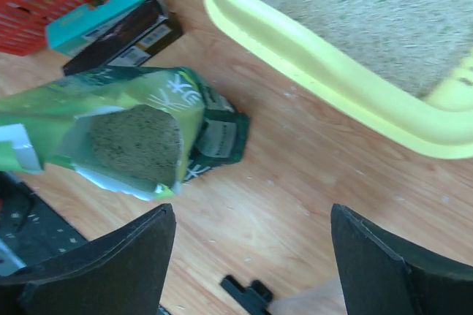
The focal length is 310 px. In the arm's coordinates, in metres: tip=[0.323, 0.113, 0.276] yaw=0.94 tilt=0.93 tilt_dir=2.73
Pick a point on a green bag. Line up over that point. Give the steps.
Green bag: at (22, 131)
Spot straight below the gripper: (309, 192)
Offset right in the image ≈ -0.140 m
Offset up in the image ≈ 0.046 m
Image right, in the arm's axes = (cos(yaw), sin(yaw)) = (cos(0.94), sin(0.94)) = (0.590, 0.808)
Image up, in the arm's axes = (-sin(yaw), cos(yaw)) = (-0.808, 0.590)
Move = offset right × image right + offset up × image up = -0.140 × (0.590, 0.808) + 0.046 × (-0.808, 0.590) = (-0.120, -0.086) m
New position = tip + move = (0.323, 0.113) + (-0.120, -0.086) = (0.203, 0.027) m
Length of the move = √((-0.120)² + (-0.086)²) = 0.148 m
Lined up before moving (within 0.02 m)? 0.148 ≥ 0.02, so no
